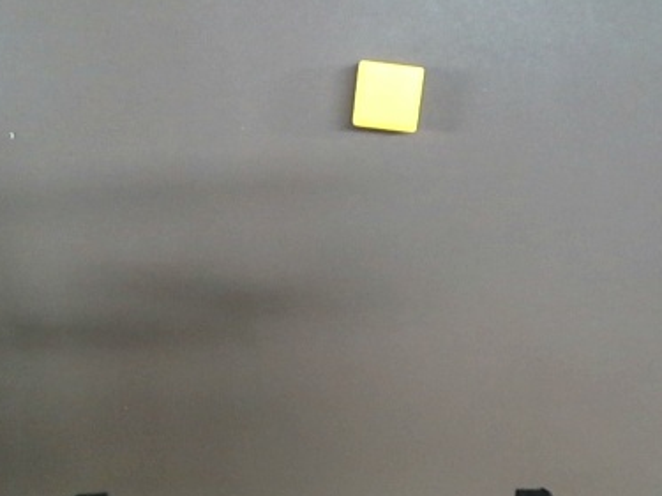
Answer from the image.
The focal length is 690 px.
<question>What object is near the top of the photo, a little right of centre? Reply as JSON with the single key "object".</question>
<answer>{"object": "yellow block"}</answer>
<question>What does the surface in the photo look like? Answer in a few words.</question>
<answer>A plain, dark grey flat surface</answer>
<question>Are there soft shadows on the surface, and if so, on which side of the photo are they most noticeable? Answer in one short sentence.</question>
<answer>Yes, blurry dark shadows stretch across the left side of the surface.</answer>
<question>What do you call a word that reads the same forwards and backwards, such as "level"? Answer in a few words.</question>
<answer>A palindrome</answer>
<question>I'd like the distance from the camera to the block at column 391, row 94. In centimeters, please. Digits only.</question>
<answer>52.7</answer>
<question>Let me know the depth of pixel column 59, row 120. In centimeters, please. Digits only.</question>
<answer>58.5</answer>
